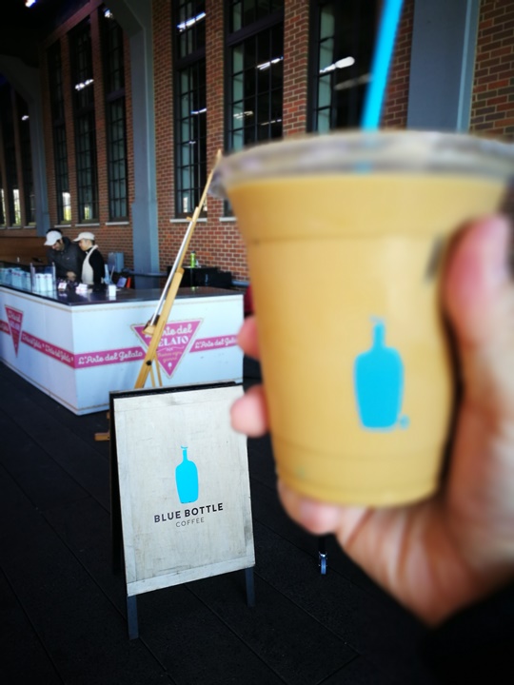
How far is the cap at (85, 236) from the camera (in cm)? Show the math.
Endpoints: (73, 239), (94, 237)
Actual size ≈ 25.8 cm
Size in pixels = √((94 - 73)² + (239 - 237)²) = 21 px
Focal length ≈ 530 px
Distance from the camera = focal length · actual size / size in pixels = 530 · 25.8 / 21 = 651.1 cm
